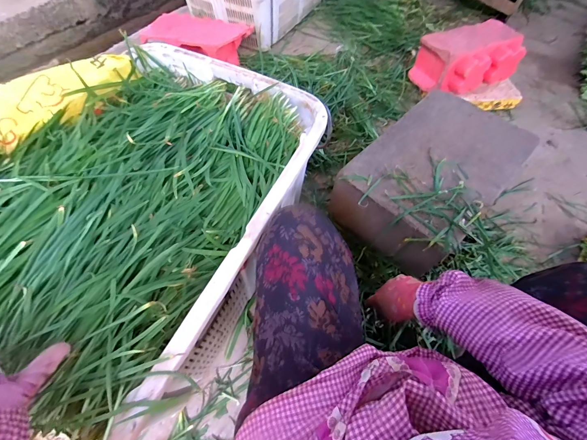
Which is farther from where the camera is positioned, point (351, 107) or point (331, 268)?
point (351, 107)

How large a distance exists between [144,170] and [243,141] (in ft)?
0.576

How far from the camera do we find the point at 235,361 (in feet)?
2.193

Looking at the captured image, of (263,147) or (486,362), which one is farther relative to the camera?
(263,147)

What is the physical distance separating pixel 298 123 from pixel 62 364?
20.09 inches

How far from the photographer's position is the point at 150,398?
33.1 cm

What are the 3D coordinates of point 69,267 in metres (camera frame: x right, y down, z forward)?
(-0.294, 0.061, 0.380)

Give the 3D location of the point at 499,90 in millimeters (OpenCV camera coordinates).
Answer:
(759, -478, 1076)

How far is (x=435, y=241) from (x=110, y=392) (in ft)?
1.890

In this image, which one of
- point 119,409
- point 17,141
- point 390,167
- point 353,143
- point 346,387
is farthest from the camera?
point 353,143

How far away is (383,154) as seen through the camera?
2.288 ft

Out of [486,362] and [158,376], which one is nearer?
[158,376]

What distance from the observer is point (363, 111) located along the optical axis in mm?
1020

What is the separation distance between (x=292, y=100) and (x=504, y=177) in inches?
20.36

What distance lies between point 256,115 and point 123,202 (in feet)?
0.935

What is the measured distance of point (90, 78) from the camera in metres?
0.580

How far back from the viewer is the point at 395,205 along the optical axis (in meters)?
0.635

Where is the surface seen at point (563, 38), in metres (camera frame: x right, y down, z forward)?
(1.278, -0.860, 1.381)

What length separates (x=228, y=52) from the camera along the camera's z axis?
1.121m

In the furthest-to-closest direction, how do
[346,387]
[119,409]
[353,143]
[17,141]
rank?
[353,143] → [17,141] → [346,387] → [119,409]

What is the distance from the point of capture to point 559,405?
310 mm

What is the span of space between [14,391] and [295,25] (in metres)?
1.531

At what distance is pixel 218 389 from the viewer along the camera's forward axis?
2.109ft
